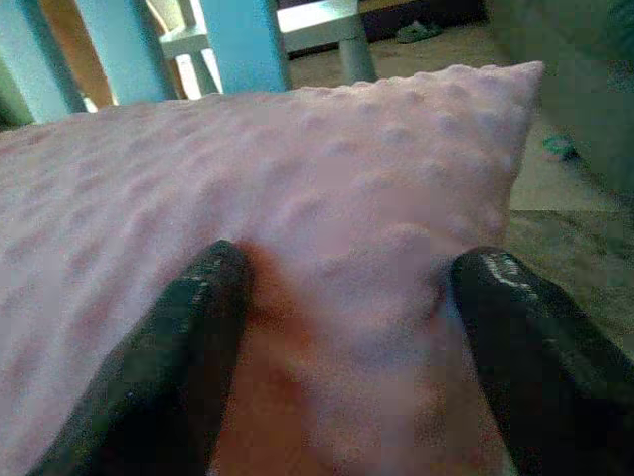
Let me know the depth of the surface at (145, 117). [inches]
8.1 in
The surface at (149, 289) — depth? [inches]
4.1 in
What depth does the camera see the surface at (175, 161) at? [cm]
14.5 cm
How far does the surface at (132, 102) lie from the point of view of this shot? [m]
0.280 m
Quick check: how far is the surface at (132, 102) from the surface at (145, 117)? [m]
0.091 m
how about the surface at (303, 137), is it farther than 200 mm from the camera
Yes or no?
No
